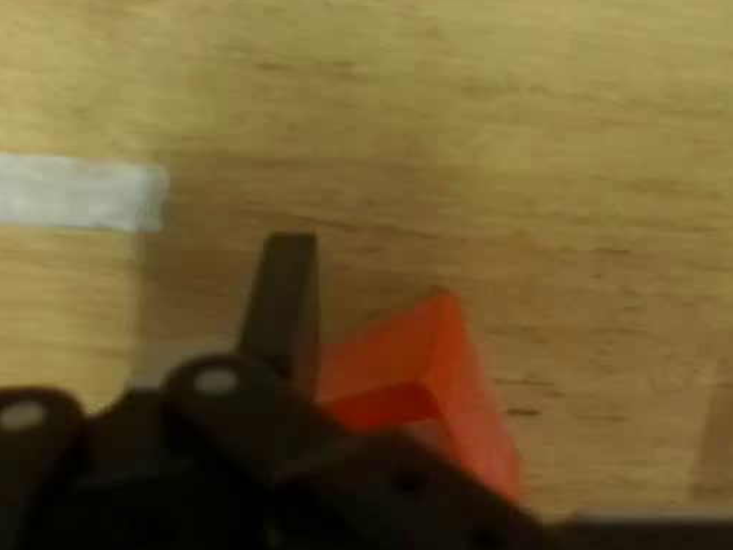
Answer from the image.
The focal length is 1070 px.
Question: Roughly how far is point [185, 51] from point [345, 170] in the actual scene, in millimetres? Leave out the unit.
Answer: 37

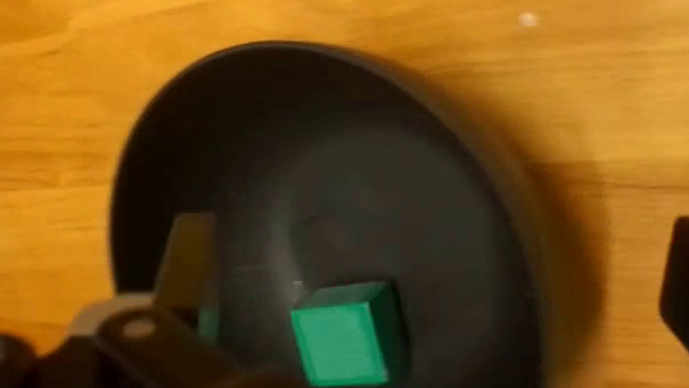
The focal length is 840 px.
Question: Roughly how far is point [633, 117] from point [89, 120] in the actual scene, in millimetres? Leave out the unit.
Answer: 255

